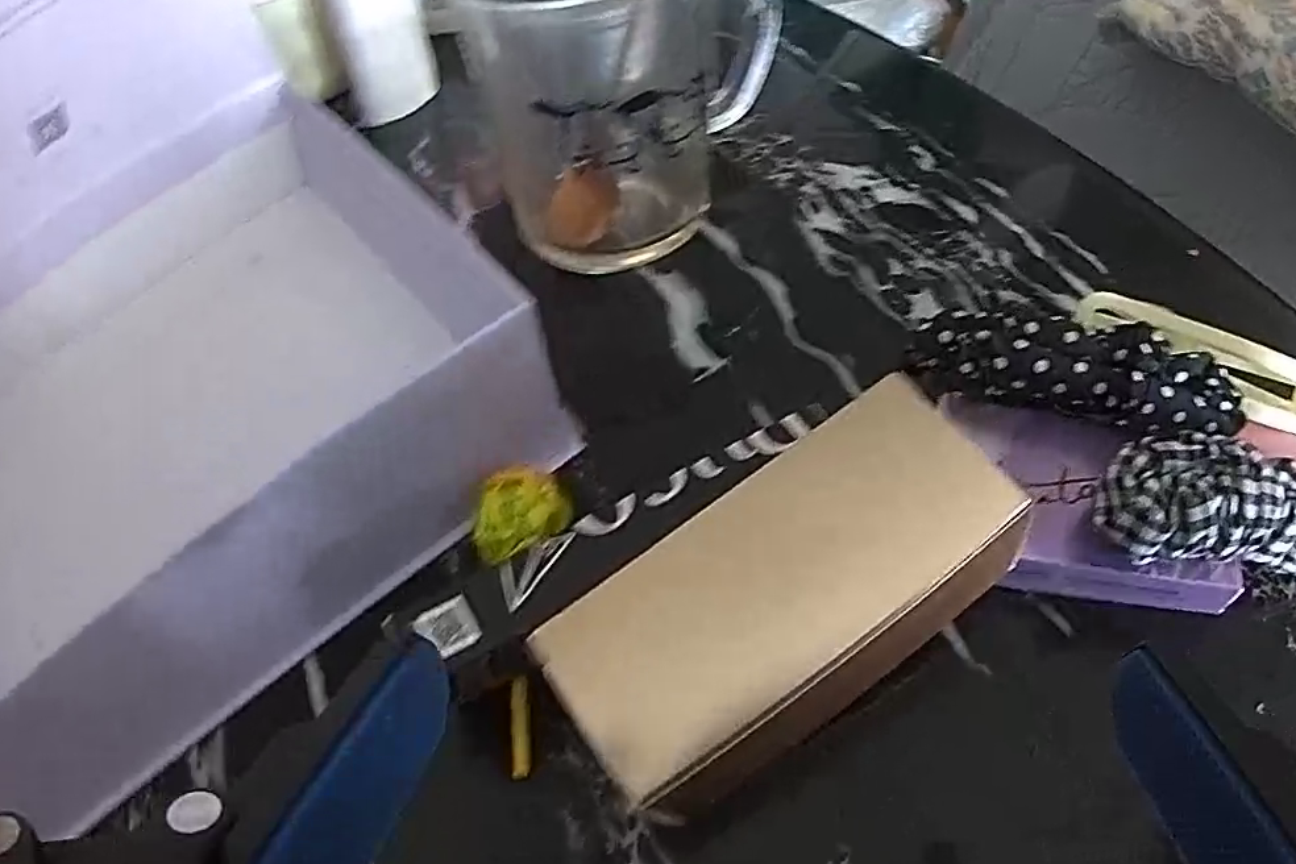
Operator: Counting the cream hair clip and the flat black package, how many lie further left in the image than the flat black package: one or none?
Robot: none
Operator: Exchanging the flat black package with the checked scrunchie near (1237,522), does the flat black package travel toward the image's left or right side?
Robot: right
